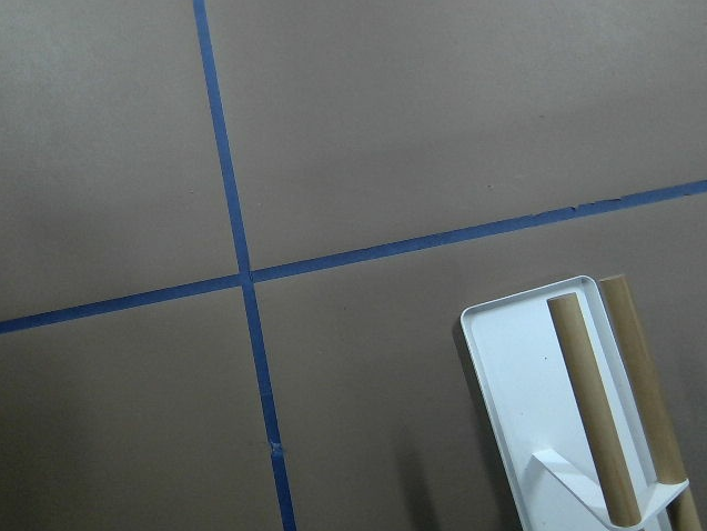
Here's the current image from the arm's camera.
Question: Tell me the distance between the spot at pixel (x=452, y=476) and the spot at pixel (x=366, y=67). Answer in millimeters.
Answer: roughly 331 mm

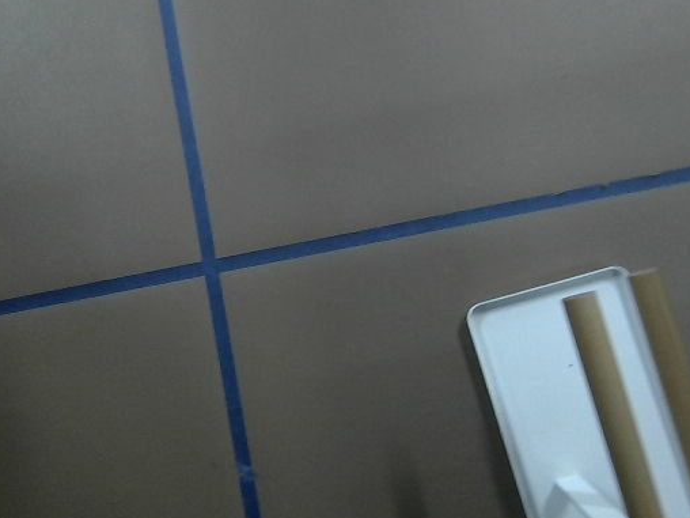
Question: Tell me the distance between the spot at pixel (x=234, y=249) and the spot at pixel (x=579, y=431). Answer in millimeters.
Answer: roughly 249 mm

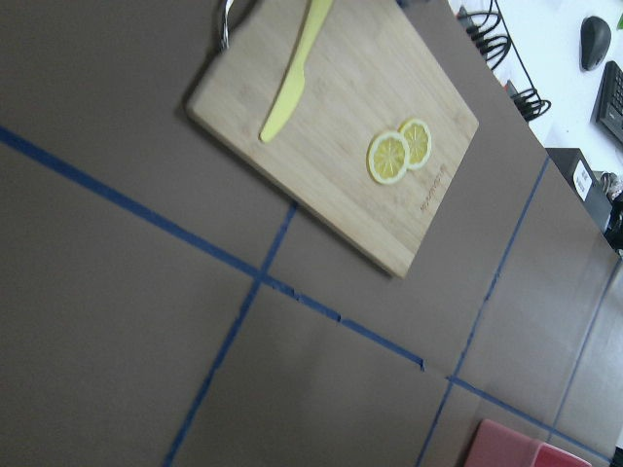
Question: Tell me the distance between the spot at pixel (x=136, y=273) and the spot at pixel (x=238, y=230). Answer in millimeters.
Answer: roughly 102 mm

